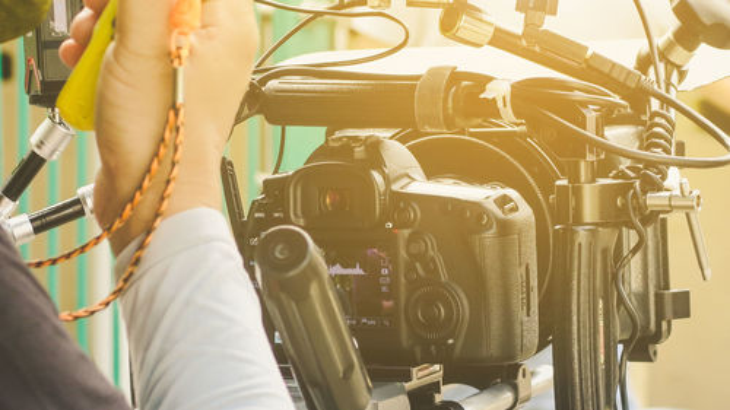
Find the depth of the dslr camera at (413, 253). Use a full sentence.
=> The picture puts the dslr camera at (413, 253) at a depth of 34.1 in.
Find the depth of the adjustment knob at (435, 311). Use a full sentence.
=> The picture puts the adjustment knob at (435, 311) at a depth of 33.7 in.
Please report the distance between the lens and the camera lcd screen at (364, 285). Use a full sentence.
=> Seen from the camera, the camera lcd screen at (364, 285) lies at a depth of 34.1 in.
Straight-line distance, the adjustment knob at (435, 311) to the dslr camera at (413, 253)? Use a full sentence.
=> The estimated distance from the dslr camera at (413, 253) to the adjustment knob at (435, 311) is 1.4 in.
Tell which is farther away: point (431, 206) or point (120, 47). Use a full sentence.
=> In this photo, of point (431, 206) and point (120, 47), the more distant one is point (431, 206).
